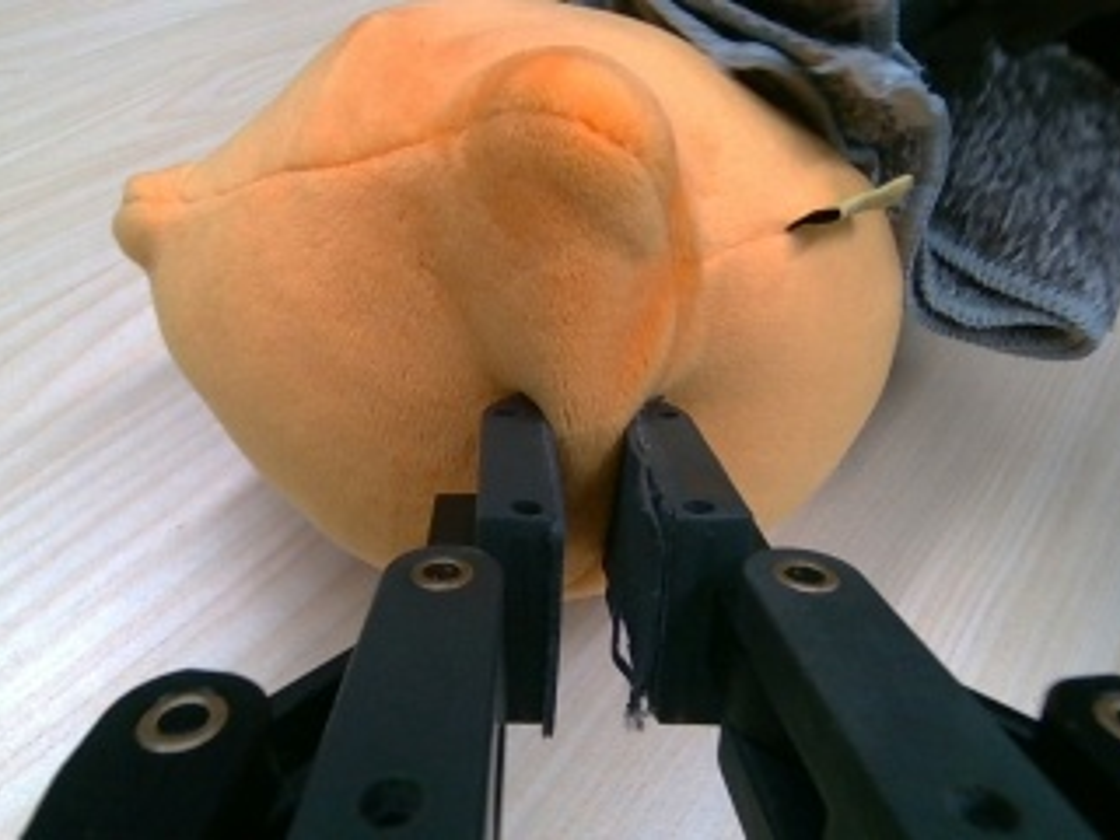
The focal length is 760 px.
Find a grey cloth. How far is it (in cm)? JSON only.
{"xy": [1023, 218], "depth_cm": 15.7}
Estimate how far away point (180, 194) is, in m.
0.121
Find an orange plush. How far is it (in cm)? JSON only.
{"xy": [481, 229], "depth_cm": 9.0}
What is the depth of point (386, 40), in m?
0.101
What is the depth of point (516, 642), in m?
0.081
